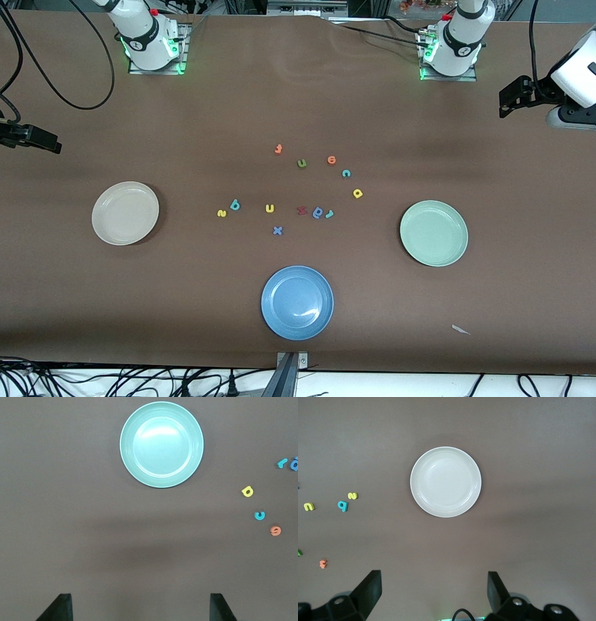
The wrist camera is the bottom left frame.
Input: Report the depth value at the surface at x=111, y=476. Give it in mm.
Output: 590 mm
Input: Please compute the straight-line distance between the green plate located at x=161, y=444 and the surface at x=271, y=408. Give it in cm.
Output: 28 cm
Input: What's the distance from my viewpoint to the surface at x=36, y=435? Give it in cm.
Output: 57 cm
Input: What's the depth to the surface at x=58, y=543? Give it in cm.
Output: 63 cm
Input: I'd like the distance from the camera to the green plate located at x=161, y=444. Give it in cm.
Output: 57 cm
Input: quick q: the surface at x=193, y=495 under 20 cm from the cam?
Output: No
